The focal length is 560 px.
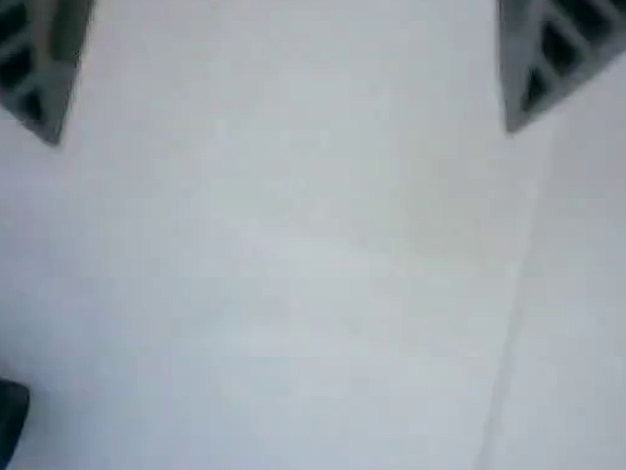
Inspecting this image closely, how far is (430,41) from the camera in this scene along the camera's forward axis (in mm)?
232

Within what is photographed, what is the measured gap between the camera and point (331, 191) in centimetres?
21.4

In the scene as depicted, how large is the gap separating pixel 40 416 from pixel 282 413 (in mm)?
83

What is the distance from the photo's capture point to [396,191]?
21.6 cm

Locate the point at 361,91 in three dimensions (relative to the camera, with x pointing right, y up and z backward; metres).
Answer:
(0.019, 0.057, -0.225)

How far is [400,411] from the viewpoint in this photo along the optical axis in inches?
7.83

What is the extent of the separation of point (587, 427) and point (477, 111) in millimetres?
124

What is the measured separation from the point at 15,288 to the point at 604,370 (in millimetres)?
214

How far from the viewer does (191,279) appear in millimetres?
204

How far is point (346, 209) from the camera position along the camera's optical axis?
21.4cm

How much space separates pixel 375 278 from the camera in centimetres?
20.9

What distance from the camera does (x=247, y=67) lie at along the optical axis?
8.79 inches

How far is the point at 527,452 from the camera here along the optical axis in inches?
7.85

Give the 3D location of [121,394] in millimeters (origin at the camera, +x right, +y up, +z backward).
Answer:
(-67, -56, -195)

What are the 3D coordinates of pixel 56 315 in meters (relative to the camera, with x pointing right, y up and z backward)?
(-0.092, -0.029, -0.199)

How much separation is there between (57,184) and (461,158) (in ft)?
0.507

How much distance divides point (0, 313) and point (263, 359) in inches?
3.73
